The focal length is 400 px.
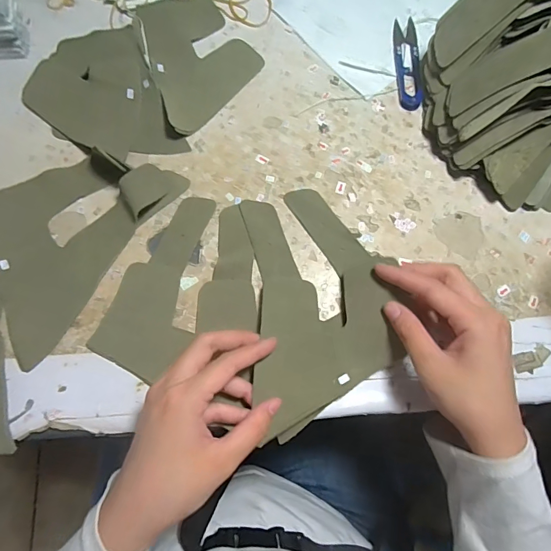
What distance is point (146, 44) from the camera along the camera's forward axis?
0.367 meters

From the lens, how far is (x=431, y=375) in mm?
258

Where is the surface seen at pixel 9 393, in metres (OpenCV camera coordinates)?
(-0.196, 0.087, 0.297)

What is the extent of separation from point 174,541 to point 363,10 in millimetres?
527

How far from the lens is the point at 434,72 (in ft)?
1.154

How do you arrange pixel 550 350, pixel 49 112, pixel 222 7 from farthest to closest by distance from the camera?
1. pixel 222 7
2. pixel 49 112
3. pixel 550 350

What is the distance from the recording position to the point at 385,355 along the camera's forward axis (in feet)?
0.989

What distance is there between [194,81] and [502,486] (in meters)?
0.398

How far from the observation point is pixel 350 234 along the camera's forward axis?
337 millimetres

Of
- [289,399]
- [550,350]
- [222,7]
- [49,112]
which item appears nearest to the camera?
[289,399]

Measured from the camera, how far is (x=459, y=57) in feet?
1.101

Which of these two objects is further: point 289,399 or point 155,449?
point 289,399

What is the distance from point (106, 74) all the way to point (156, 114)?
0.056 m

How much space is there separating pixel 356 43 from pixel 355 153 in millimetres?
119

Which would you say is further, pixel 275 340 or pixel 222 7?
pixel 222 7

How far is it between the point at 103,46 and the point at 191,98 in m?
0.096

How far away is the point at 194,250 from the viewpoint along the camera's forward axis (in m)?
0.333

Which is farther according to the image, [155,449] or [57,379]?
[57,379]

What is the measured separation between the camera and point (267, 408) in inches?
10.69

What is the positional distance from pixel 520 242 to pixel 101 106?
0.382 m

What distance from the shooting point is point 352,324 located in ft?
1.022

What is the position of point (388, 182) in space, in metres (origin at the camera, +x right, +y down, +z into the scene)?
(0.100, -0.082, 0.357)

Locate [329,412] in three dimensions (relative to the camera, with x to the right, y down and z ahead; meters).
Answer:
(0.041, 0.106, 0.310)
